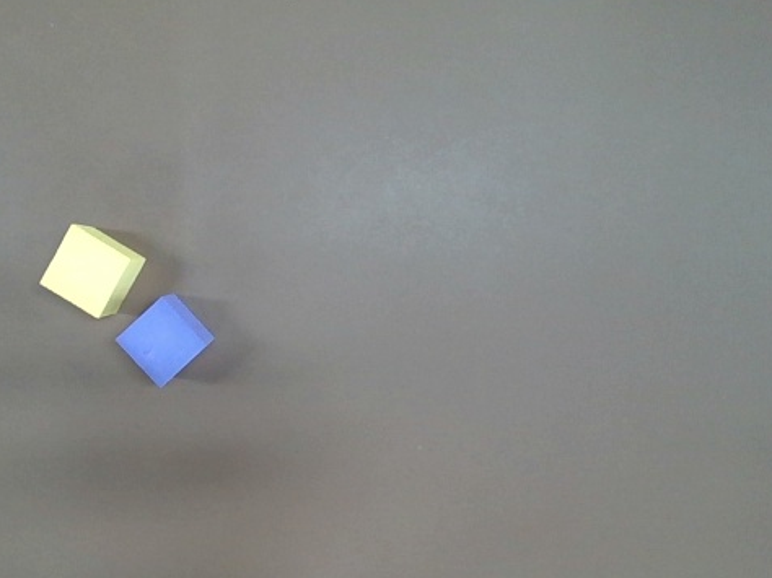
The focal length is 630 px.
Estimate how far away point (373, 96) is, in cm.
59.0
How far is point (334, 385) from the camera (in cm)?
63.9
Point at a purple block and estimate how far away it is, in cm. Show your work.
Pixel: (165, 339)
Endpoints: (138, 363), (191, 314)
Span in pixels = √((191 − 138)² + (363 − 314)²) = 72 px
Physical span ≈ 6.5 cm
Distance = focal length × physical span / span in pixels = 630 × 6.5 / 72 = 56.9 cm
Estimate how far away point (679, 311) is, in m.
0.625
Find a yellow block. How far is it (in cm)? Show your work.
Pixel: (93, 271)
Endpoints: (57, 252), (127, 290)
Span in pixels = √((127 − 57)² + (290 − 252)²) = 80 px
Physical span ≈ 6.9 cm
Distance = focal length × physical span / span in pixels = 630 × 6.9 / 80 = 54.3 cm
